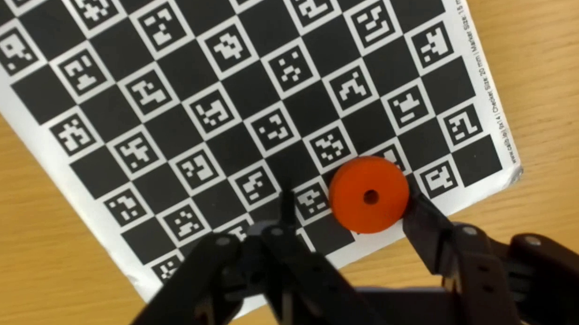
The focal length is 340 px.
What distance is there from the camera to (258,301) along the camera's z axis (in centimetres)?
18.1

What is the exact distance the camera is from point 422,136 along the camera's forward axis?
0.161 m

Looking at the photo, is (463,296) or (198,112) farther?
(198,112)

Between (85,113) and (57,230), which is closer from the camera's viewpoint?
(85,113)

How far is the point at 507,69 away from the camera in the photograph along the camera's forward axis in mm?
162

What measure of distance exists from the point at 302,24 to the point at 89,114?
101 mm

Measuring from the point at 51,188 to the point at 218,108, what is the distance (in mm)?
107

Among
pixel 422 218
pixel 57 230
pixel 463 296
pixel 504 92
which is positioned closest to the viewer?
pixel 463 296

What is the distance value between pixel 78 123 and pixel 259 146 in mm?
81

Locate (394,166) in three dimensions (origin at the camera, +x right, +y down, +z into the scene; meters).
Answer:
(0.048, 0.002, 0.156)

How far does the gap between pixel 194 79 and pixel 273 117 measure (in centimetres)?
3.8

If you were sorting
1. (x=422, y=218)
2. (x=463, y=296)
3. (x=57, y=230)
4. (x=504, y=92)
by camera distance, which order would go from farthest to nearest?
(x=57, y=230) > (x=504, y=92) > (x=422, y=218) > (x=463, y=296)

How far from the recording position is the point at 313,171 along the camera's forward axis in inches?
6.44

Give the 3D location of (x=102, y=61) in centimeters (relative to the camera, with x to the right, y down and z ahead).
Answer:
(-7.9, -4.3, 14.7)

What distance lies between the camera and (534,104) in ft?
0.546

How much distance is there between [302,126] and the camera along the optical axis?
0.158 meters

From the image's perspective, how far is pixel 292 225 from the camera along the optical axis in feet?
0.426

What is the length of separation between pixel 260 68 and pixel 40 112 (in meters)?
0.099

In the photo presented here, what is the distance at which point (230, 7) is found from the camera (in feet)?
0.471

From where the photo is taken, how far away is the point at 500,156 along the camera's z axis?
166 mm

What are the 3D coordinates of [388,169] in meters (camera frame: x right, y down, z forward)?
(0.045, 0.003, 0.155)

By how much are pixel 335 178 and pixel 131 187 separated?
3.77 inches

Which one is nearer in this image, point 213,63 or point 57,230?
point 213,63
